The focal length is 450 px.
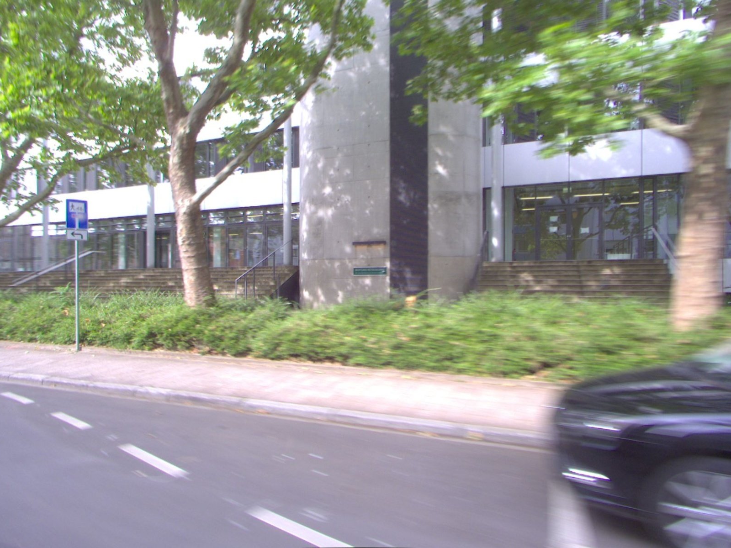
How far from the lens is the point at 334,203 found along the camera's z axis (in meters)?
16.6

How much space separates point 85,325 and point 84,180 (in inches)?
898

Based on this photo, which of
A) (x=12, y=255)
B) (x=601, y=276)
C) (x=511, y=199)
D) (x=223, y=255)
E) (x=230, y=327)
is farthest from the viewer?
(x=12, y=255)

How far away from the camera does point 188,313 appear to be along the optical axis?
9171 mm

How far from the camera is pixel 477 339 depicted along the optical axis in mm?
7224

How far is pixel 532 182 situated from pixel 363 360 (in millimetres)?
14066

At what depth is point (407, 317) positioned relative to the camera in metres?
8.90

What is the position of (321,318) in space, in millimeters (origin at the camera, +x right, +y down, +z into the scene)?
(-884, 853, 8940)

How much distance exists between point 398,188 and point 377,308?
7512 mm

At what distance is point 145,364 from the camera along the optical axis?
27.1ft

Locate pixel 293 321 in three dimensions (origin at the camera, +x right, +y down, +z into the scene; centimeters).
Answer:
(-141, 88, 870)

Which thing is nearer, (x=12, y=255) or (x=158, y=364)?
(x=158, y=364)

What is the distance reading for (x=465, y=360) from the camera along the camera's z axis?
7096 mm

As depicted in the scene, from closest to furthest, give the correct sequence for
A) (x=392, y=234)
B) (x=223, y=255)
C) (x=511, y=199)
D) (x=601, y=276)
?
(x=601, y=276)
(x=392, y=234)
(x=511, y=199)
(x=223, y=255)

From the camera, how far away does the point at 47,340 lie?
10.5m

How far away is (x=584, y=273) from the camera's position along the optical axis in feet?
44.9

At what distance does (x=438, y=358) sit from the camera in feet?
23.3

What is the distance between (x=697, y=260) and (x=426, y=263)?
935cm

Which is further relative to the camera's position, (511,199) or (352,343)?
(511,199)

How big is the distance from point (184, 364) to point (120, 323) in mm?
2726

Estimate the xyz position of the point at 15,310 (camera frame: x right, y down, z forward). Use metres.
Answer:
(-9.85, 0.99, 12.42)

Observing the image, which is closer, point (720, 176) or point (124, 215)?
point (720, 176)

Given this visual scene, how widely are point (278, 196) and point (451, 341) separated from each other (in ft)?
57.3
